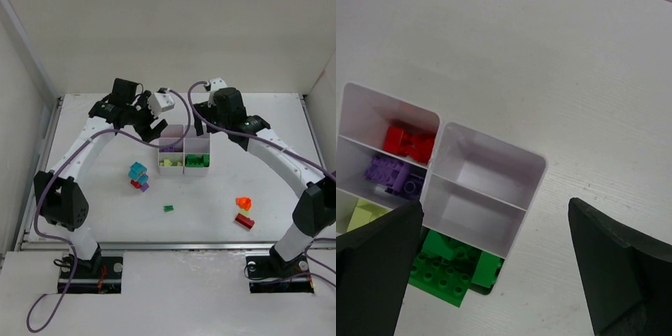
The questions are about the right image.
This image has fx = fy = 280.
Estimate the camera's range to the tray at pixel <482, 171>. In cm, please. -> 36.2 cm
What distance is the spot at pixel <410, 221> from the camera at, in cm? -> 12.9 cm
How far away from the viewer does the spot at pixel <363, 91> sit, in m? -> 0.253 m
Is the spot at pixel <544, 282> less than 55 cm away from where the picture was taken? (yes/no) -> yes
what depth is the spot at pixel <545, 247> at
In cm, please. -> 35.2 cm
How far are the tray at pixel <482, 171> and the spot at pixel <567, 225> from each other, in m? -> 0.130 m
